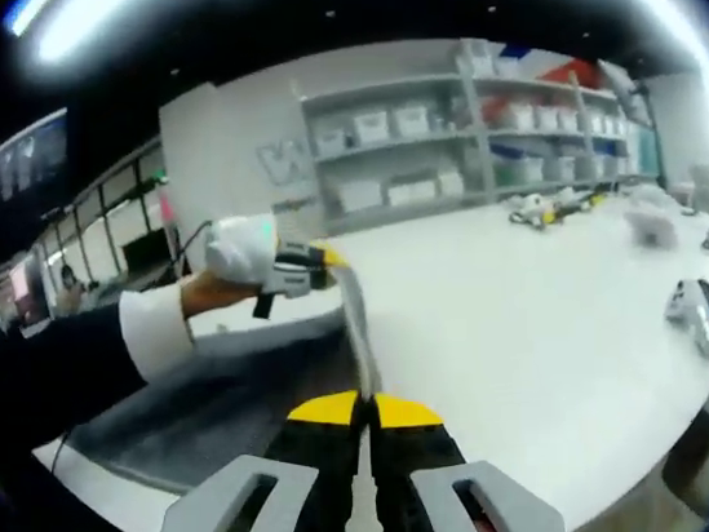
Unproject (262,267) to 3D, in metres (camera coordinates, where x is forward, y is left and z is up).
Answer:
(0.269, 0.093, -0.002)

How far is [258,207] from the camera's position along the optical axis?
9.247 feet

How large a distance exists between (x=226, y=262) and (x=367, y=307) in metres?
0.276

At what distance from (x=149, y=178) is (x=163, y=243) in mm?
1132

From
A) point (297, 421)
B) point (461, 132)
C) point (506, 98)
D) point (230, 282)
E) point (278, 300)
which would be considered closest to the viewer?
point (297, 421)

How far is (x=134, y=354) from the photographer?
0.764 ft

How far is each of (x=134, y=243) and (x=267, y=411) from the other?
416.2cm

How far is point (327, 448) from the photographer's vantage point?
0.224ft

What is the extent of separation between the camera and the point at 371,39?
2.309 metres

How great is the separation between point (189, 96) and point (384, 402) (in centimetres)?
357.5

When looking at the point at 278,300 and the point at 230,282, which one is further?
the point at 278,300

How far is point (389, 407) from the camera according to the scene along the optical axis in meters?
0.093

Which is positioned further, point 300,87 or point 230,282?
point 300,87

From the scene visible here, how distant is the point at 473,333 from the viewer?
0.321m

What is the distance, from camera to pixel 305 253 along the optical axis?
1.171 ft

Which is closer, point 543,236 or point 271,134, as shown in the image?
point 543,236

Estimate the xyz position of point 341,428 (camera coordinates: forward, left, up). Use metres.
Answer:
(0.079, 0.004, -0.054)

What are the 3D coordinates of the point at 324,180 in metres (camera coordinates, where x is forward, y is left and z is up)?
(2.757, 0.311, 0.897)

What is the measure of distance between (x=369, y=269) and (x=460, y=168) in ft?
8.383

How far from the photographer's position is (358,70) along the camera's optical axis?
2.480m

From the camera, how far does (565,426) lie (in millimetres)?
148

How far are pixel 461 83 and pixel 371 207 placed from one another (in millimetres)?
1543

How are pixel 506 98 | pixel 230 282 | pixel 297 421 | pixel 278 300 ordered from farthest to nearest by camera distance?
pixel 506 98 > pixel 278 300 > pixel 230 282 > pixel 297 421
